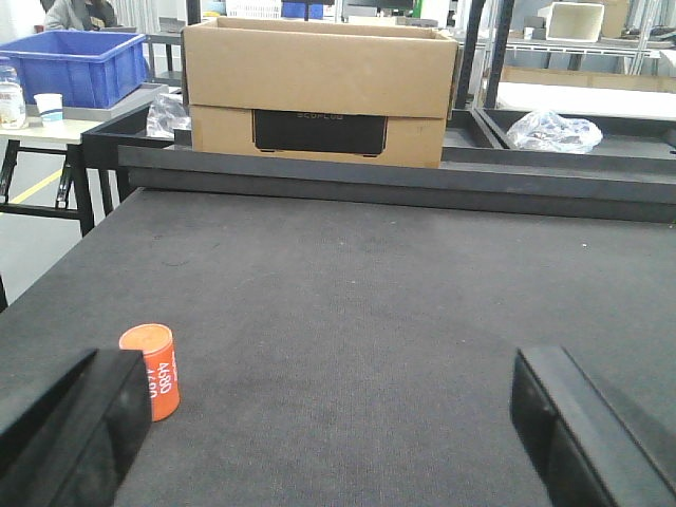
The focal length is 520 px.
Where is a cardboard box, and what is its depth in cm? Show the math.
Position in the image: (317, 93)
Edge pixels: (186, 81), (449, 99)
Size in pixels = sqrt((449 - 186)^2 + (99 - 81)^2) = 264 px
True size ≈ 45.8 cm
Depth = focal length * true size / size in pixels = 520 * 45.8 / 264 = 90.2 cm
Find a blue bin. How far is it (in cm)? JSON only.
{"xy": [76, 67], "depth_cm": 153.7}
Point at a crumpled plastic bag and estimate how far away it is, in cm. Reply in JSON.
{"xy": [552, 132], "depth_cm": 118.5}
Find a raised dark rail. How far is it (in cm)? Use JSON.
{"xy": [400, 185], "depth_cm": 92.8}
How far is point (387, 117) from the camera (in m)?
0.933
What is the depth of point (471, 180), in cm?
90.8
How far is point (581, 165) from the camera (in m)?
1.030
